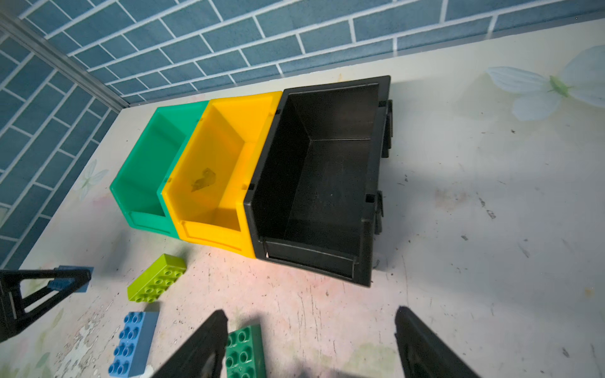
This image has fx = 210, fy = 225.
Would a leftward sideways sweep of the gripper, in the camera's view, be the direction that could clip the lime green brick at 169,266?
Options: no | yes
yes
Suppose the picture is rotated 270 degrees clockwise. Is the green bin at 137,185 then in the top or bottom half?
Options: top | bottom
bottom
